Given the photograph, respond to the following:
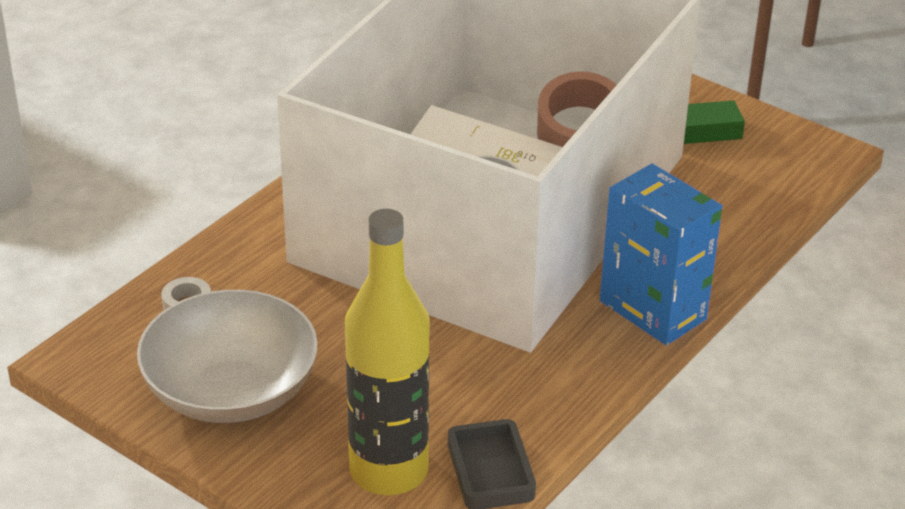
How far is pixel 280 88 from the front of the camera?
387.9 cm

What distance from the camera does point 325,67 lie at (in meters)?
1.875

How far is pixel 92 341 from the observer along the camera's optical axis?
184.7 centimetres

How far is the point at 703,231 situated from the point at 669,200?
4.7 centimetres

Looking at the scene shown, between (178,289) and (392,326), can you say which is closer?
(392,326)

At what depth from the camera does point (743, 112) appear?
7.191 feet

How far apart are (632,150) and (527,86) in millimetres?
270

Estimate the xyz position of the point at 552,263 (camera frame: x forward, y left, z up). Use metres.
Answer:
(1.814, -0.102, -0.009)

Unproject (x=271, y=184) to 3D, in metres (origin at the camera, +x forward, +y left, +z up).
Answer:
(2.062, 0.210, 0.081)

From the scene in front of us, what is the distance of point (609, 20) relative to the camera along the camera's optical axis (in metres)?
2.051

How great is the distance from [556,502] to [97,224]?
1136 mm

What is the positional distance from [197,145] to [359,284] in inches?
73.43

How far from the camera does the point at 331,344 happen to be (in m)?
1.848

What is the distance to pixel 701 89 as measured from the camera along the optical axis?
87.83 inches

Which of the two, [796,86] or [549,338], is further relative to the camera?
[796,86]

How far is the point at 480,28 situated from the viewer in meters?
2.151

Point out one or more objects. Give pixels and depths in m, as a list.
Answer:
- box [660,253]: 1.796 m
- bowl [228,355]: 1.825 m

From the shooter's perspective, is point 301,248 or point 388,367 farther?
point 301,248
